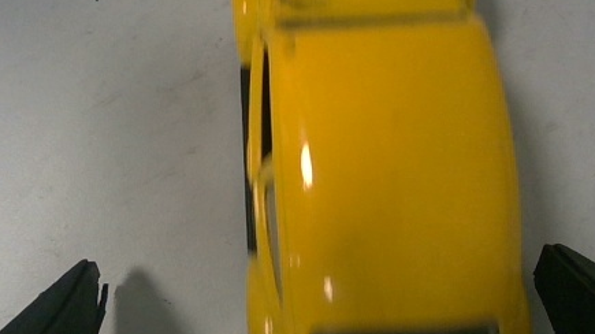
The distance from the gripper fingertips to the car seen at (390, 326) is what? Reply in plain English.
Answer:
The gap between the jaw tips and the car seen at (390, 326) is about 2.9 cm.
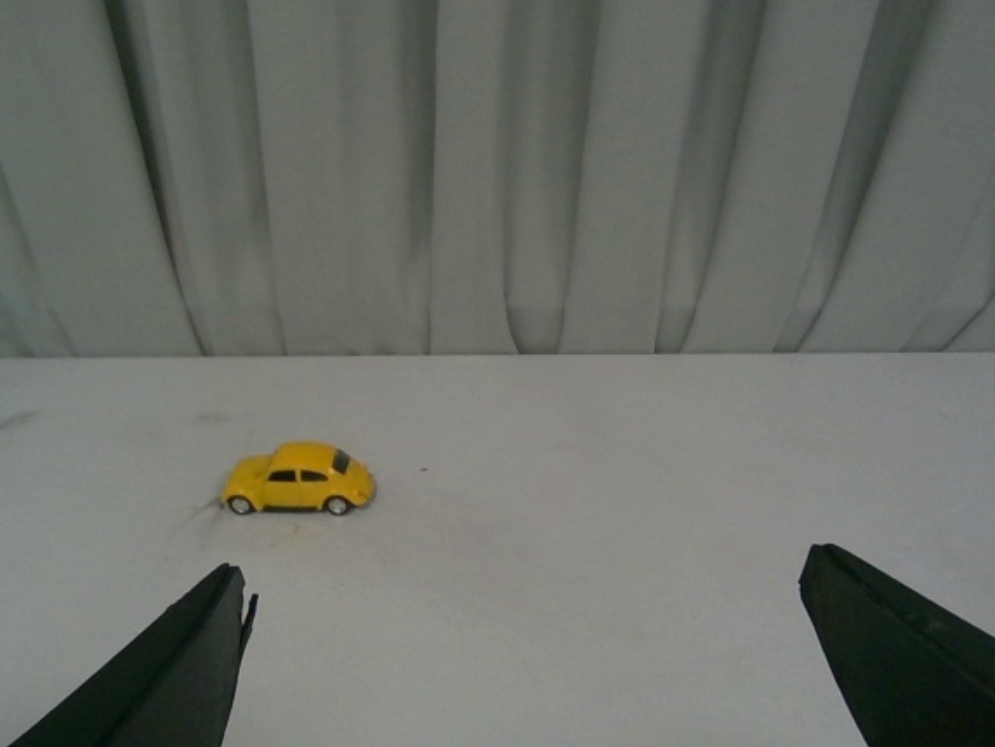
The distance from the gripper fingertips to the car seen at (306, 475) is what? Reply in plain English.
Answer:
The gap between the jaw tips and the car seen at (306, 475) is about 39.9 cm.
